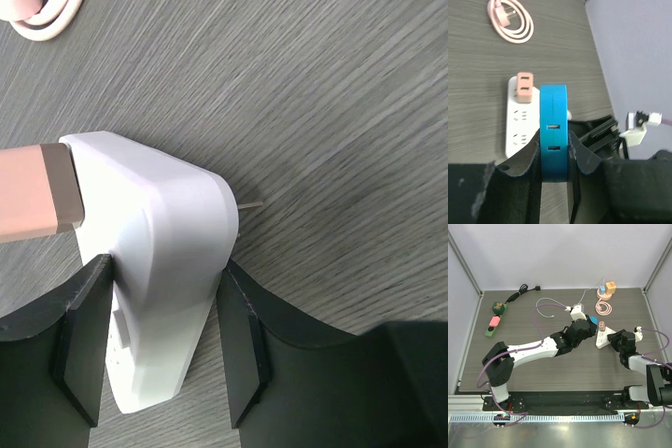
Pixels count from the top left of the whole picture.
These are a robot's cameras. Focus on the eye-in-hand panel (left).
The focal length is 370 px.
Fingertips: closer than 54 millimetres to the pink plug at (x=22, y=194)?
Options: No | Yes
No
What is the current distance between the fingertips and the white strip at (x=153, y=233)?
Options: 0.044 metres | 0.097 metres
0.044 metres
